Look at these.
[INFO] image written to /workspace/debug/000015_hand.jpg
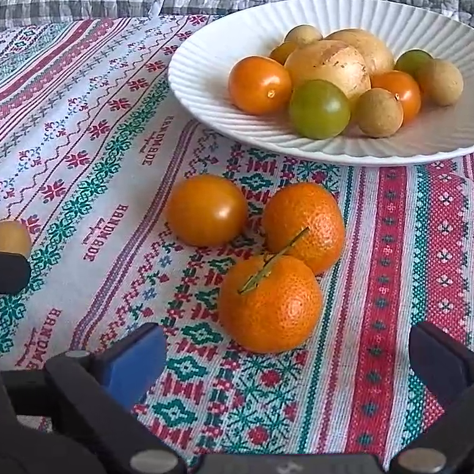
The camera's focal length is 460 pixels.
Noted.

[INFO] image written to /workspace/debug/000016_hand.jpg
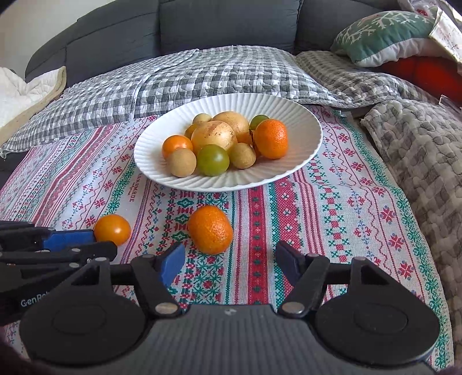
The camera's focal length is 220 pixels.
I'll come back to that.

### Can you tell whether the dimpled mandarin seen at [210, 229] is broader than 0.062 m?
no

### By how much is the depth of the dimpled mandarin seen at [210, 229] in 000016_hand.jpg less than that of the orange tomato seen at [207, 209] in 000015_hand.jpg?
0.044 m

